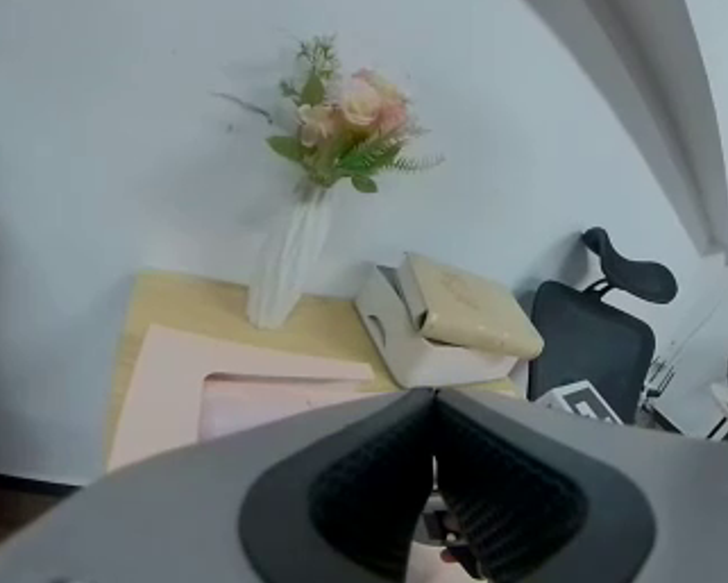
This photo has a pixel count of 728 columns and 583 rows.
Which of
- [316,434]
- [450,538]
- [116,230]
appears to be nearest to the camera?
[316,434]

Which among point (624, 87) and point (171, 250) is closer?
point (171, 250)

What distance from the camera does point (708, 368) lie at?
191.8 cm

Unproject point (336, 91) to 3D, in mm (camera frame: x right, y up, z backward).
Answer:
(-35, 203, -317)

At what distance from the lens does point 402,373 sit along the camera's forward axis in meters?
0.494

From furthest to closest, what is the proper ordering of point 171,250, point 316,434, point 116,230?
point 171,250 > point 116,230 > point 316,434

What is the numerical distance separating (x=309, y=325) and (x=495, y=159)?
0.432 metres

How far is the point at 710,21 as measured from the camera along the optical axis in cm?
31.2

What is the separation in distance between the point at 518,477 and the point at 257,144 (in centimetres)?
45.3

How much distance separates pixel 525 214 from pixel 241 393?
0.631 metres

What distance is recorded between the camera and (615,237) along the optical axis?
2.954ft

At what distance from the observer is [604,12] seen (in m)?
0.414

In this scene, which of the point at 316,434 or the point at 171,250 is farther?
the point at 171,250

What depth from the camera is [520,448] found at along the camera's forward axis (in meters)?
0.074

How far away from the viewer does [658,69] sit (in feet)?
1.651

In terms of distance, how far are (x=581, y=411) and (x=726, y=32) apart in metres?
0.914

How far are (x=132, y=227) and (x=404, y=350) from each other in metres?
0.408

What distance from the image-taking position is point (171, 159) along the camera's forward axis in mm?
395

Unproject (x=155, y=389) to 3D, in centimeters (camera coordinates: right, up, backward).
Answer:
(-17.4, -8.4, -27.7)

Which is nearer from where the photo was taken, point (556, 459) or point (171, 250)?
point (556, 459)

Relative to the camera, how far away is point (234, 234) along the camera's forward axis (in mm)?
488

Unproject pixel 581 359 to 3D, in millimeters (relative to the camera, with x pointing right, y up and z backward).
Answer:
(571, -205, -807)

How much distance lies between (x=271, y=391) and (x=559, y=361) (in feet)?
2.311
